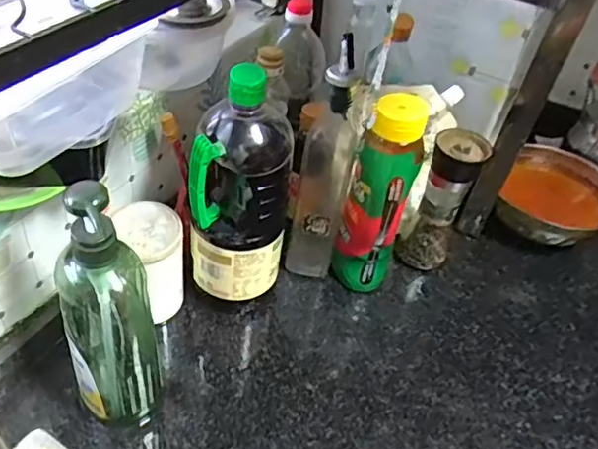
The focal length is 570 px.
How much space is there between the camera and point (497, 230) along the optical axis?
811 mm

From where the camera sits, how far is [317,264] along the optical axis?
2.405ft

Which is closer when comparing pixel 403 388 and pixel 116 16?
pixel 116 16

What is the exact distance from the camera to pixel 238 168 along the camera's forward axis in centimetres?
55.0

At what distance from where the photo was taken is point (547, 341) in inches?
28.09

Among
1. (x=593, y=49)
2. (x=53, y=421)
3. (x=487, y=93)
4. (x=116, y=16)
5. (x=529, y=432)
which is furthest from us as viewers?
(x=593, y=49)

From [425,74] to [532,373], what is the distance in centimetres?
42.7

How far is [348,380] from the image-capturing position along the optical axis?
631mm

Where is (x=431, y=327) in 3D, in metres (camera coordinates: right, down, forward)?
(0.155, 0.122, 0.706)

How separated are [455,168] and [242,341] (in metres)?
0.309

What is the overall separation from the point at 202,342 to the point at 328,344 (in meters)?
0.144

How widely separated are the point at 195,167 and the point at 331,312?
0.259 meters

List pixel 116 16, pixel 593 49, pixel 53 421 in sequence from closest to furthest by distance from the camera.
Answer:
pixel 116 16 < pixel 53 421 < pixel 593 49

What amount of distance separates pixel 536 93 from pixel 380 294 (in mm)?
296

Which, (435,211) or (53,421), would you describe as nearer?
(53,421)

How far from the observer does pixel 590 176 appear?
854 millimetres

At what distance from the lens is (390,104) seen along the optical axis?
1.963ft

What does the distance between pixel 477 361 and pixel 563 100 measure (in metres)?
0.564

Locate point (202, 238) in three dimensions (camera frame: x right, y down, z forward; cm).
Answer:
(-10.5, 1.5, 61.0)

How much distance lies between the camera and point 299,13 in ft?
2.306

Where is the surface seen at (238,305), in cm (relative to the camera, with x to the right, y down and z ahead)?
(-7.3, 9.7, 68.6)

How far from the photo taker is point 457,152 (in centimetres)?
66.5

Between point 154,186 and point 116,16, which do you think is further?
point 154,186
